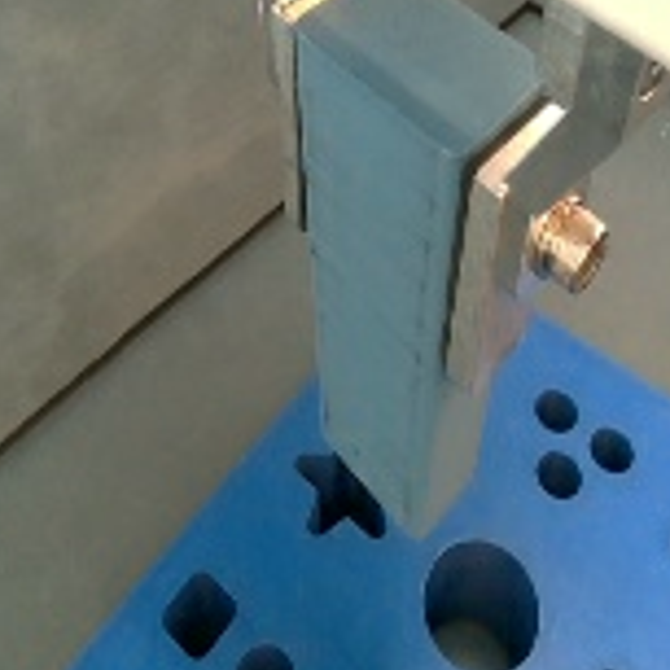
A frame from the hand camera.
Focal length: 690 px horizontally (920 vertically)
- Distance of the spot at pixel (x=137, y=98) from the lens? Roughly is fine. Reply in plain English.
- The distance between the lens and the spot at pixel (x=137, y=98) is 41 cm.
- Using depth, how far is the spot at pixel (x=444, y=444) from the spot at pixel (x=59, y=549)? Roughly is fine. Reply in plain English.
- The actual distance between the spot at pixel (x=444, y=444) and the spot at pixel (x=59, y=549) is close to 23 cm.
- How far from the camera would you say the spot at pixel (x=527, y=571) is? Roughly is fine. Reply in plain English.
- The range from the camera to the spot at pixel (x=527, y=571) is 26 cm.
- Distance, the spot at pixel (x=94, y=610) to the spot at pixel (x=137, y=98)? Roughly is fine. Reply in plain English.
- The vector from the spot at pixel (x=94, y=610) to the spot at pixel (x=137, y=98) has a length of 22 cm.
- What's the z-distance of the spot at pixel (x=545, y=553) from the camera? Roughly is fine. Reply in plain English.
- In this image, the depth of the spot at pixel (x=545, y=553) is roughly 26 cm.
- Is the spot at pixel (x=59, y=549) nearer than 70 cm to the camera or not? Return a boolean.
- true
